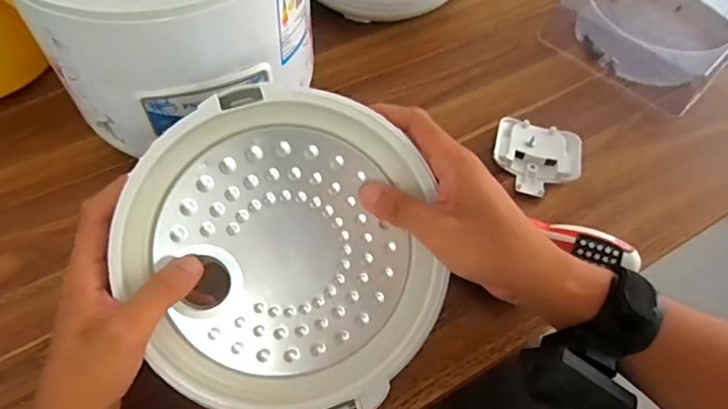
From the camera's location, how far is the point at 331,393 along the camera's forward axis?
1.104 ft

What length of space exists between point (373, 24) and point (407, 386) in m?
0.386

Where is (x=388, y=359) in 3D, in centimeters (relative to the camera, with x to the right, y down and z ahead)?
(1.6, 10.2, 33.9)

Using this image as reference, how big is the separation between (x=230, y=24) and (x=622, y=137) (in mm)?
373

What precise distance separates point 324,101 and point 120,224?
13.6cm

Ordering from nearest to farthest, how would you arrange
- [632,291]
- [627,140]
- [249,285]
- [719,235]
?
[632,291]
[249,285]
[627,140]
[719,235]

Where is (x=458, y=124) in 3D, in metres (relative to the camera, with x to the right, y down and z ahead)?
(0.091, -0.077, 0.498)

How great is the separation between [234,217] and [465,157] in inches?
5.71

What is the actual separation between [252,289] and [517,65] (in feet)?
1.228

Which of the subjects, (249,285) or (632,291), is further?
(249,285)

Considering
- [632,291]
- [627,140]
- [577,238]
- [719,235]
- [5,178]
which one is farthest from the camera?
[719,235]

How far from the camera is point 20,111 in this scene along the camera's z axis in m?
0.479

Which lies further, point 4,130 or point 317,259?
point 4,130

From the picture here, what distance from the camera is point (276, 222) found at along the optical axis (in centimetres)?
32.3

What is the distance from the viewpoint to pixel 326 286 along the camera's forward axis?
0.335 meters

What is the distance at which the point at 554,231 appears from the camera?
0.402 meters

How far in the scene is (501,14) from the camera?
0.590 metres

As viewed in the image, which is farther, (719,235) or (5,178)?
(719,235)

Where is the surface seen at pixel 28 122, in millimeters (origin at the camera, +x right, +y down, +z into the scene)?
(-307, -75, 473)

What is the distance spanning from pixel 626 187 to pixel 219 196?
0.357 m

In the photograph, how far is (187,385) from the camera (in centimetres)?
31.6

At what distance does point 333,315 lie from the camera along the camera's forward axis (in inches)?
13.27

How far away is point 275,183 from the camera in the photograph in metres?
0.319
